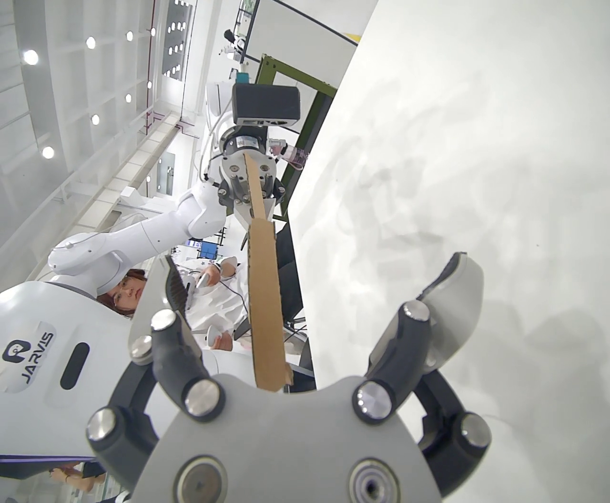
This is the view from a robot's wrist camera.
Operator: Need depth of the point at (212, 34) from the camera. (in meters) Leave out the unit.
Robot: 5.071
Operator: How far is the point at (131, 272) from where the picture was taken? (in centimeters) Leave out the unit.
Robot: 90.8
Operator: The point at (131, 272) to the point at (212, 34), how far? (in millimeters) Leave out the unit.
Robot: 6605
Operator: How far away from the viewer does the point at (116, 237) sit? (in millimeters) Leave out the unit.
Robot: 511
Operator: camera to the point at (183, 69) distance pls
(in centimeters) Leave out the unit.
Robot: 542.8
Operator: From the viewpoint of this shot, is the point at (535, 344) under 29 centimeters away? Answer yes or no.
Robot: yes
